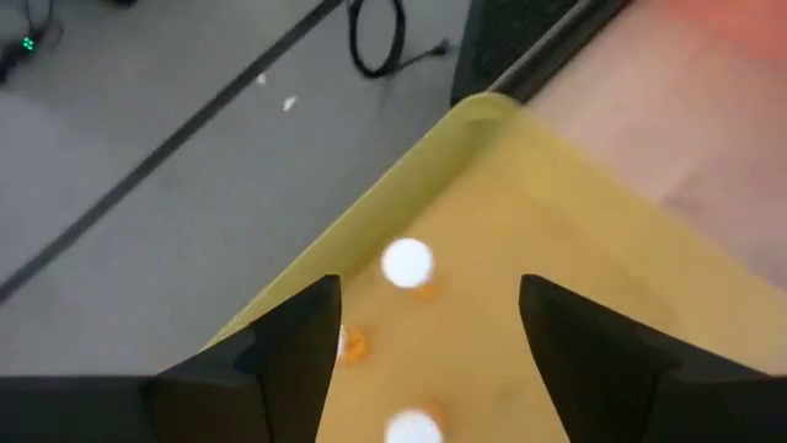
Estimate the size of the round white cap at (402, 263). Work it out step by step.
Actual size ~ 2.6 cm
Edge pixels: (381, 263), (433, 263)
Apparent size = 433 - 381 = 52 px
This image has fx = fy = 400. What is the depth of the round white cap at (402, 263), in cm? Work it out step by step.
Depth = focal length * actual size / apparent size = 400 * 2.6 / 52 = 20.0 cm
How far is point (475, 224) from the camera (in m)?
0.268
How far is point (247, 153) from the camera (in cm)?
134.3
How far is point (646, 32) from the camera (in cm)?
28.9
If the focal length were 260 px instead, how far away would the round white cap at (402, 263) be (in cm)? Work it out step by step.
Depth = focal length * actual size / apparent size = 260 * 2.6 / 52 = 13.0 cm
